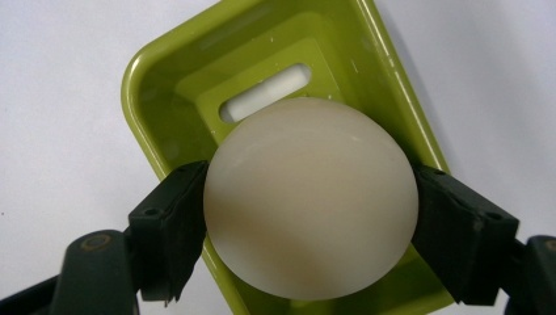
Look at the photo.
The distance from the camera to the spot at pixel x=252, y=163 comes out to 7.6 centimeters.
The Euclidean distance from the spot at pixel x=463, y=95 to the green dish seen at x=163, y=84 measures 12.4 centimeters.
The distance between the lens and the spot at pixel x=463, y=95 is 12.1 centimeters.
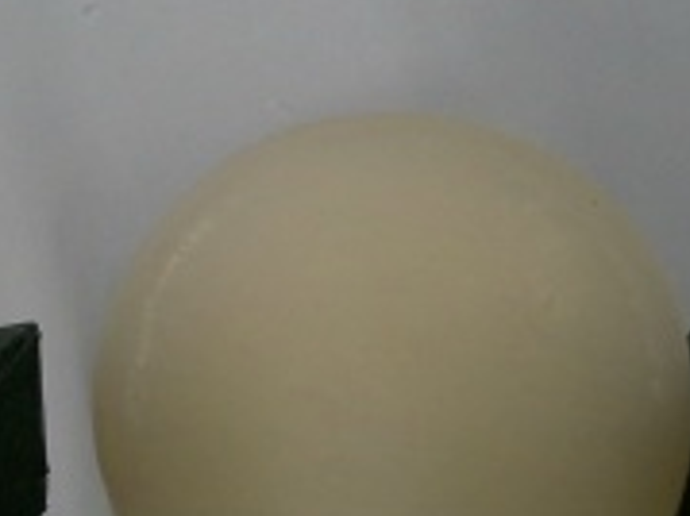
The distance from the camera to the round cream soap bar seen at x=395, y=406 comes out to 8.9 centimeters.
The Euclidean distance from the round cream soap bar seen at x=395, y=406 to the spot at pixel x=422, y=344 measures 0.7 centimeters.
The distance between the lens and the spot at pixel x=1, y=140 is 11.9 centimeters.
